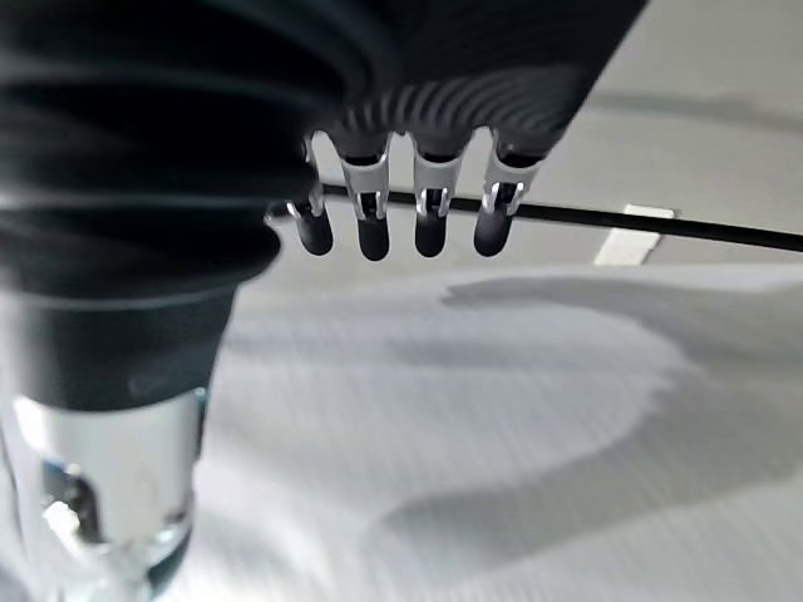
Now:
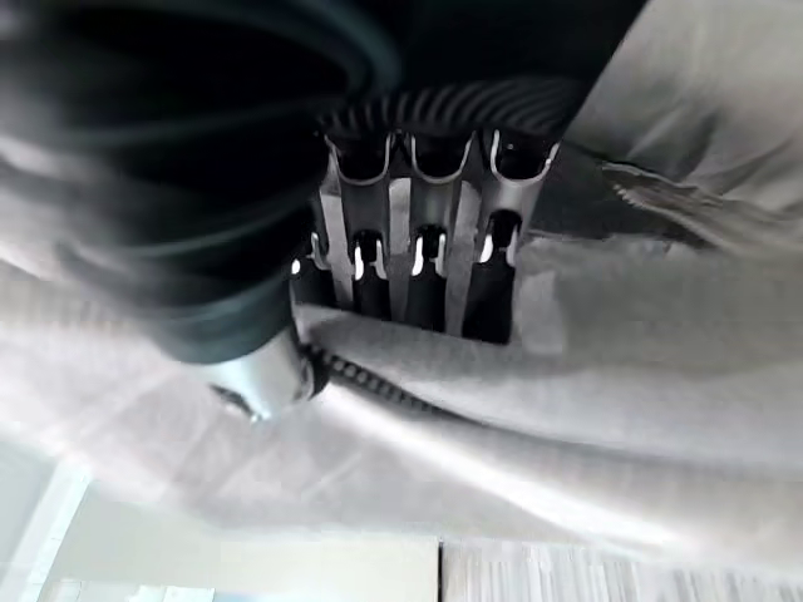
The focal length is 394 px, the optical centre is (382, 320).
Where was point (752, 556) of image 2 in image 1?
out of view
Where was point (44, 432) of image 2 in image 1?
out of view
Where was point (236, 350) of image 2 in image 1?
on the gripper
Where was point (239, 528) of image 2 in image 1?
out of view
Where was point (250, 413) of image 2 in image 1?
on the gripper
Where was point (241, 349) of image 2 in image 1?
on the gripper
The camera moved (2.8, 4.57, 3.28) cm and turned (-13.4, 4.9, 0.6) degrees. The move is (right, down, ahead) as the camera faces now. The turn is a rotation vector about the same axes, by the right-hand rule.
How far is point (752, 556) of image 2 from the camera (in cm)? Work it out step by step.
Same point in image 1: out of view, so can't triangulate
Depth ≈ 8.4 cm
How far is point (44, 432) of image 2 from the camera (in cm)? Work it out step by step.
Same point in image 1: out of view, so can't triangulate
Depth ≈ 10.8 cm
